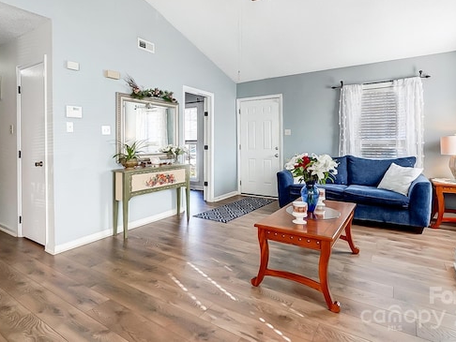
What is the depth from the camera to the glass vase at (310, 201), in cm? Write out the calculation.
Edge pixels: (309, 182), (309, 216)
True span across the view ≈ 29.9 cm
Span in the image = 216 - 182 = 34 px
Focal length ≈ 270 px
Distance from the camera = focal length · true span / span in the image = 270 · 29.9 / 34 = 237.4 cm
